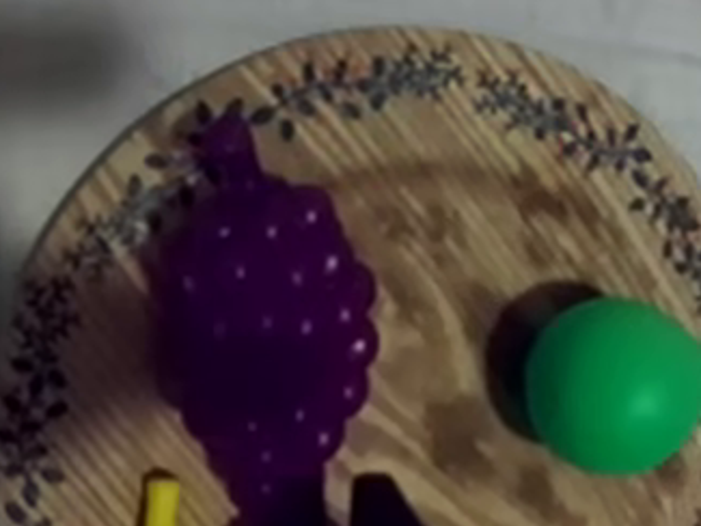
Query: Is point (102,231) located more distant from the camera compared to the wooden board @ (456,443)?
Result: Nope.
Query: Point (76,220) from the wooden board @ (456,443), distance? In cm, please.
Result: 16.5 cm.
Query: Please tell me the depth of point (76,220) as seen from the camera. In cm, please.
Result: 27.4 cm.
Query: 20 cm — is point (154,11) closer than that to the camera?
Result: Nope.
